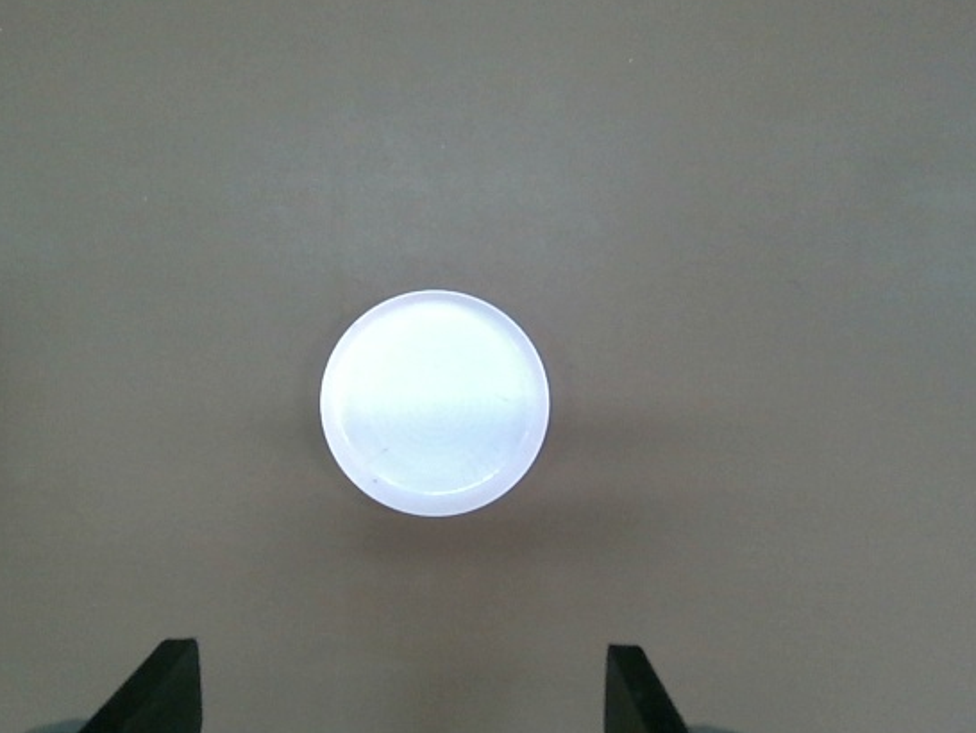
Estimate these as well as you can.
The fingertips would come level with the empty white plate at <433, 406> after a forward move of 407 mm.
